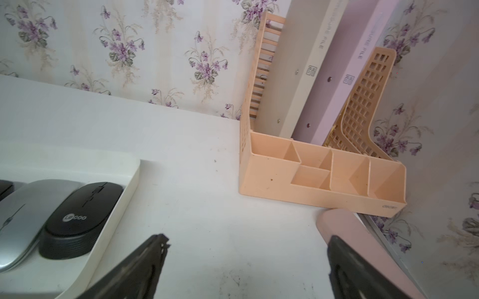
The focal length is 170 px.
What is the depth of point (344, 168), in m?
0.349
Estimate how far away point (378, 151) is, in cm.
39.6
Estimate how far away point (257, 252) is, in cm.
23.9
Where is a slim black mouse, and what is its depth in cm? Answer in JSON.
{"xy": [75, 223], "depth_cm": 18.9}
